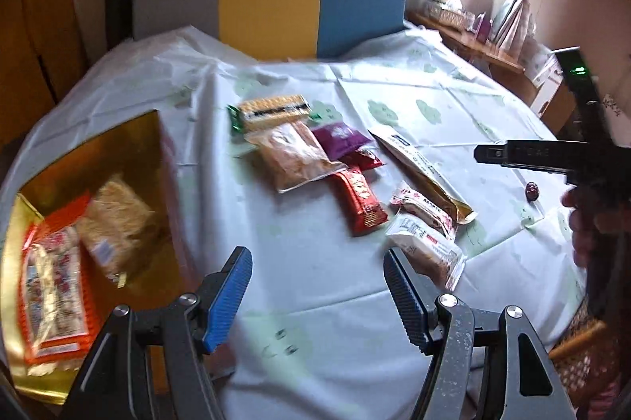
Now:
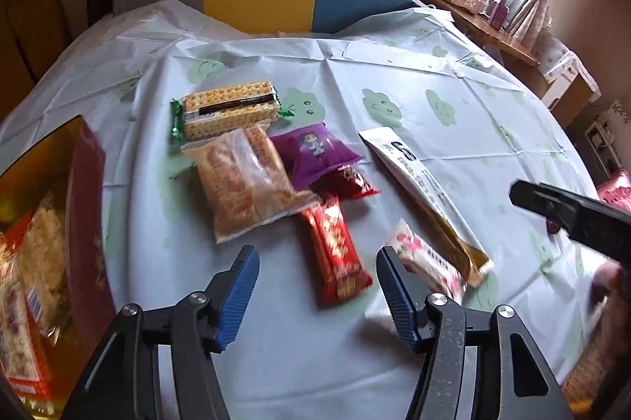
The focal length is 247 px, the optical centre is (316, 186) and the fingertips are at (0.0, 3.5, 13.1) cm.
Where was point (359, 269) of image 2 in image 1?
[379, 207]
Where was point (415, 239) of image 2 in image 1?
[414, 193]
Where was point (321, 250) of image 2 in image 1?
[351, 194]
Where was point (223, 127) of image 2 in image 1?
[272, 124]
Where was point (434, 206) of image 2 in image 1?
[425, 173]
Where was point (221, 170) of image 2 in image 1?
[279, 148]
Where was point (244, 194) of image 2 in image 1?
[298, 162]
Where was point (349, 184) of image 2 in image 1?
[365, 158]
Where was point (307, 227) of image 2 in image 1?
[340, 182]
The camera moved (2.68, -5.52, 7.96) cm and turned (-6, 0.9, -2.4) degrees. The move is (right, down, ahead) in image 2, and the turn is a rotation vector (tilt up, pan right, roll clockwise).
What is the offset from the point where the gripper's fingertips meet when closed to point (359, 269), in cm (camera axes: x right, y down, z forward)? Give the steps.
Match in image 1: (379, 207)
Lens distortion: small
Without the rotation = (379, 207) rotated by (6, -0.9, 2.4) degrees = (374, 184)
Disparity in y = 184 - 269 = -85 px
Pixels from centre = 184 - 186 = -2 px
Depth = (focal length * move down - pixels from centre * move ahead) / disparity = (247 * (-5.52) - (-2) * 7.96) / (-85) = (-1363.44 - (-15.92)) / (-85) = -1347.52 / (-85) = 15.9 cm
Right of the camera: about 2.9 cm
Down from the camera: about 5.6 cm
Offset = (right, down, depth) - fingertips = (2.9, 5.6, 15.9) - (0.0, 3.5, 13.1) = (2.9, 2.1, 2.8) cm
Between the fingers? no
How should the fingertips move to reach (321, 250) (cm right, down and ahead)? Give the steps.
Match in image 1: (351, 194)
Lens distortion: small
Without the rotation = (351, 194) rotated by (6, -0.9, 2.4) degrees = (347, 169)
Disparity in y = 169 - 250 = -81 px
Pixels from centre = 169 - 186 = -17 px
Depth = (focal length * move down - pixels from centre * move ahead) / disparity = (247 * (-5.52) - (-17) * 7.96) / (-81) = (-1363.44 - (-135.32)) / (-81) = -1228.12 / (-81) = 15.2 cm
Right of the camera = (x - centre x) * depth / focal length = (321 - 316) * 15.2 / 247 = 0.3 cm
Down from the camera = (y - centre y) * depth / focal length = (250 - 186) * 15.2 / 247 = 3.9 cm
Offset = (right, down, depth) - fingertips = (0.3, 3.9, 15.2) - (0.0, 3.5, 13.1) = (0.3, 0.4, 2.1) cm
Between the fingers? no
